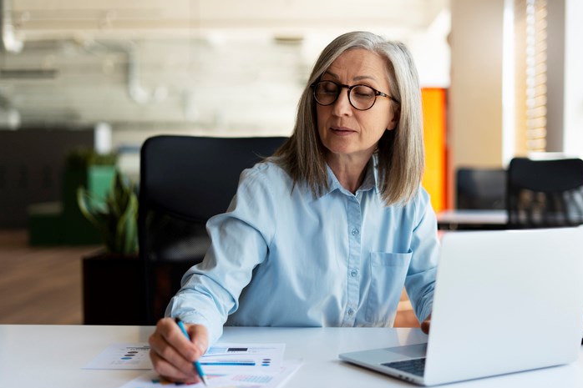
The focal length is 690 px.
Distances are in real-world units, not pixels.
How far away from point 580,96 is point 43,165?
10.1 m

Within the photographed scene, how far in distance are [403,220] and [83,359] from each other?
0.78m

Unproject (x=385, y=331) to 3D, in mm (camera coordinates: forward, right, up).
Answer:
(1365, 185, -271)

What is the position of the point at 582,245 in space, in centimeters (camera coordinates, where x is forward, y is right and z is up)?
(105, 44, -8)

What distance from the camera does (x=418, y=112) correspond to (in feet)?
5.25

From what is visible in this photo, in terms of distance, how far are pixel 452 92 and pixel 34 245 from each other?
19.3ft

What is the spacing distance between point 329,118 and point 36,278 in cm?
577

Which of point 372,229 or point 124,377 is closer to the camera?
point 124,377

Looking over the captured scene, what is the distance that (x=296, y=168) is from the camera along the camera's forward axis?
156cm

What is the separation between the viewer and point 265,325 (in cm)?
149

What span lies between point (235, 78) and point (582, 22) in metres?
10.0

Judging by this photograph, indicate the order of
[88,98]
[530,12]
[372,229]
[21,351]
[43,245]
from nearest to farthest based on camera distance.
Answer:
[21,351] < [372,229] < [530,12] < [43,245] < [88,98]

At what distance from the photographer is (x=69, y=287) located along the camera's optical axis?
611 centimetres

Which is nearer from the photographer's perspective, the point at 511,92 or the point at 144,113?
the point at 511,92

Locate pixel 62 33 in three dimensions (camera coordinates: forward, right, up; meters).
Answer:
(10.74, -3.56, 2.49)

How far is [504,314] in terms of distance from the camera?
101cm

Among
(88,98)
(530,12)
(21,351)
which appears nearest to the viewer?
(21,351)

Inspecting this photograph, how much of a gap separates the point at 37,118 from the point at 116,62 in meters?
3.49

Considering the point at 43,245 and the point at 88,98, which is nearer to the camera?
the point at 43,245

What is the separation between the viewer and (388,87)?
1542mm

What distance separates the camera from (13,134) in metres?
12.2

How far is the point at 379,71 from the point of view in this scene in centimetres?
152

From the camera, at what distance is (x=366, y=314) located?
1.55 meters
